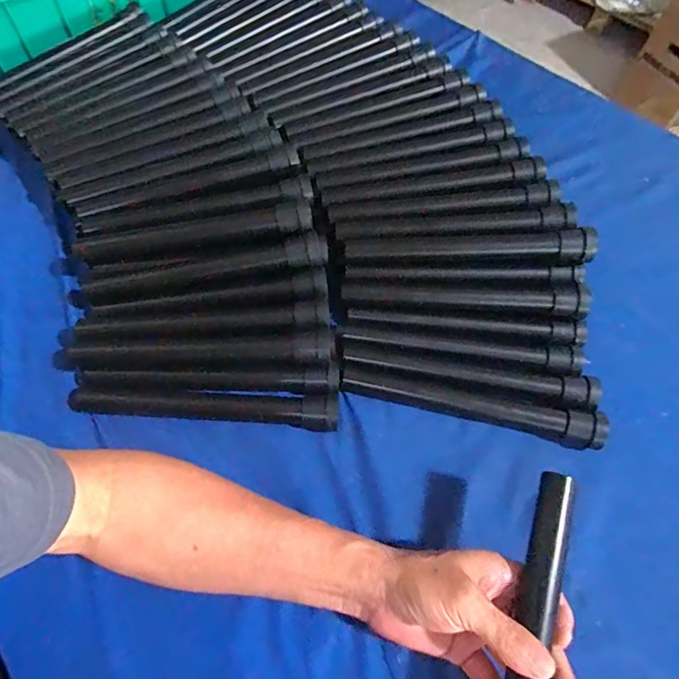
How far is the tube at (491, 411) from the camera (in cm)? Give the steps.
Edges: (342, 385), (607, 434)
Physical span ≈ 25.9 cm
Span in pixels = √((607 - 342)² + (434 - 385)²) = 269 px
Focal length ≈ 450 px
Distance from the camera = focal length × physical span / span in pixels = 450 × 25.9 / 269 = 43.3 cm
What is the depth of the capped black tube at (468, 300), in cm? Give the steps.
Edges: (344, 300), (590, 300)
Physical span ≈ 25.5 cm
Span in pixels = 590 - 344 = 246 px
Distance from the camera = focal length × physical span / span in pixels = 450 × 25.5 / 246 = 46.6 cm
